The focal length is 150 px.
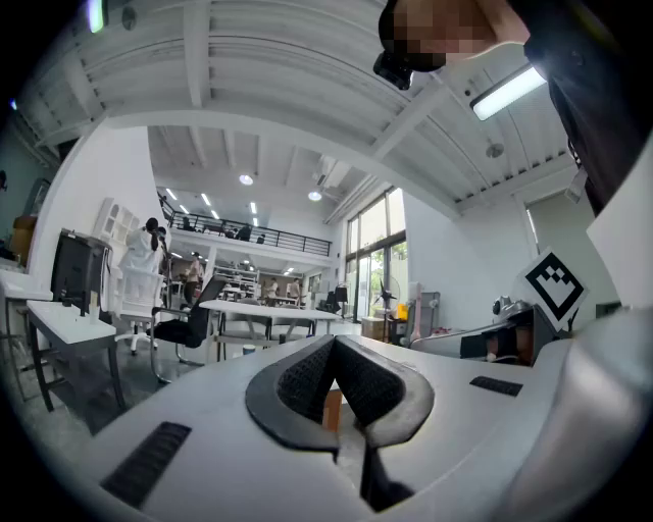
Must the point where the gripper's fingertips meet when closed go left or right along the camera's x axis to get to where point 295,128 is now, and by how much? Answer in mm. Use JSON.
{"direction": "left", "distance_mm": 306}

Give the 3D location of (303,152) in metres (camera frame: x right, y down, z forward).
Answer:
(-0.883, -3.941, 4.909)

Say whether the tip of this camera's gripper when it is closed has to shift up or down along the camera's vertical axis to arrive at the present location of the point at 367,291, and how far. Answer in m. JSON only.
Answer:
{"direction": "down", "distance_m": 0.950}

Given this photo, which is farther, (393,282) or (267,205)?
(267,205)

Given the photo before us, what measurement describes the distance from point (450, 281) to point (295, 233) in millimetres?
6228

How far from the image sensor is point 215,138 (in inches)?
160.43

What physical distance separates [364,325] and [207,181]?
8477mm

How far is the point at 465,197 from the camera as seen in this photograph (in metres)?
1.969

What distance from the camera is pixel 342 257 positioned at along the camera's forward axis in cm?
643.8

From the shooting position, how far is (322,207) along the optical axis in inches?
296.27

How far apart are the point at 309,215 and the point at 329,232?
1293mm

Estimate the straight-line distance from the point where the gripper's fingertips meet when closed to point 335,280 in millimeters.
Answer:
6389

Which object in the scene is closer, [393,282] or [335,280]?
[393,282]

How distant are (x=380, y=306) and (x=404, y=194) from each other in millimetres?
3139

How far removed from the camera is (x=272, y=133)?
1.183 metres

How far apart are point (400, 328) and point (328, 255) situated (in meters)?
5.105

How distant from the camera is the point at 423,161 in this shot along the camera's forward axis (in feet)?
5.145

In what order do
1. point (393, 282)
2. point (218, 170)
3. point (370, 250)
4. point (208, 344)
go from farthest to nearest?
point (218, 170) > point (370, 250) > point (393, 282) > point (208, 344)

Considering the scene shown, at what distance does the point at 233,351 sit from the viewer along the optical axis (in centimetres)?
173.4

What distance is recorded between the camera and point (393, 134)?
1.177m

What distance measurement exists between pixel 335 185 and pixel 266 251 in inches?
151.57

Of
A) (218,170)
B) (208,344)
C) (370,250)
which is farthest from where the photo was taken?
(218,170)

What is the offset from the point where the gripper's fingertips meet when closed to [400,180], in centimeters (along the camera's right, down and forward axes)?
(89.1, -103.7, 157.1)

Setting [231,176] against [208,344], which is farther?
[231,176]

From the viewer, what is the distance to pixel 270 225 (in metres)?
6.697

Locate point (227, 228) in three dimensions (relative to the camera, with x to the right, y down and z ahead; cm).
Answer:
(-457.1, -142.8, 619.9)

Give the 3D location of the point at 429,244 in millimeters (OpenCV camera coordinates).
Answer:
(2011, -320, 2734)
